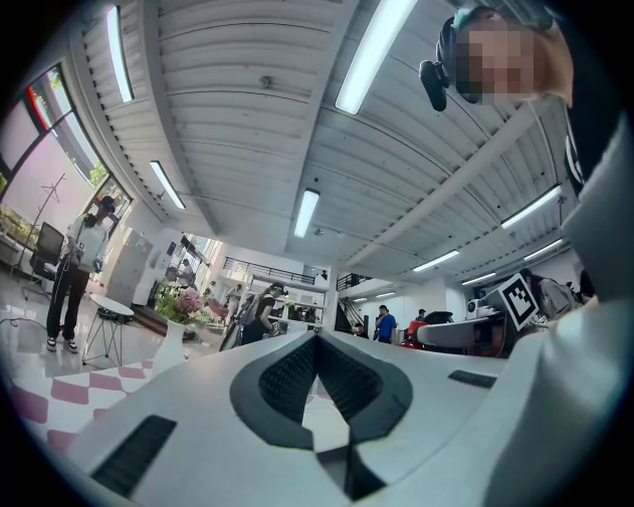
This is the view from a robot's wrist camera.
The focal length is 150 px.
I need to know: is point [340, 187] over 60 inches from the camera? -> Yes.
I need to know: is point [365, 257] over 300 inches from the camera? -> No.
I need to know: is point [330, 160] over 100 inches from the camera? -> No.
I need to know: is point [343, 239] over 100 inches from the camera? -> Yes.
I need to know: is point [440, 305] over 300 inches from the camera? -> No.
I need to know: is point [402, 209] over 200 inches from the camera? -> No.
